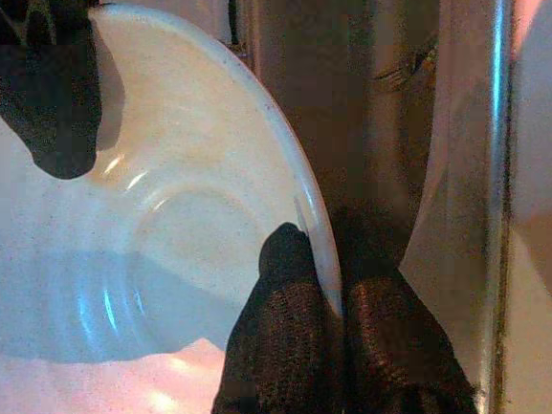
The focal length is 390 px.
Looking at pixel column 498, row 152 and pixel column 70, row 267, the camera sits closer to pixel column 498, row 152.
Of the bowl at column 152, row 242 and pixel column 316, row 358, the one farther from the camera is the bowl at column 152, row 242.
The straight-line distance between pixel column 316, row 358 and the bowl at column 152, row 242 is 10.9 centimetres.
